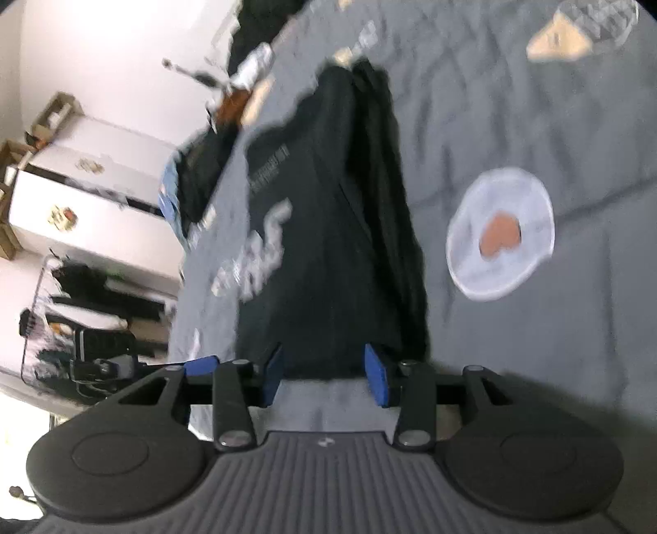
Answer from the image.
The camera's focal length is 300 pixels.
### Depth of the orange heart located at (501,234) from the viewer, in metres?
around 0.135m

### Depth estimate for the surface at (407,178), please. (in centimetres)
around 20.2cm

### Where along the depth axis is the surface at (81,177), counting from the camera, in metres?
around 1.603m

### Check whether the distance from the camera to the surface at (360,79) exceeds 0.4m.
no

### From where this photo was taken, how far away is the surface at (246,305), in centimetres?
around 31.2cm

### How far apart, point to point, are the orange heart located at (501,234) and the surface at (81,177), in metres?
around 2.477m

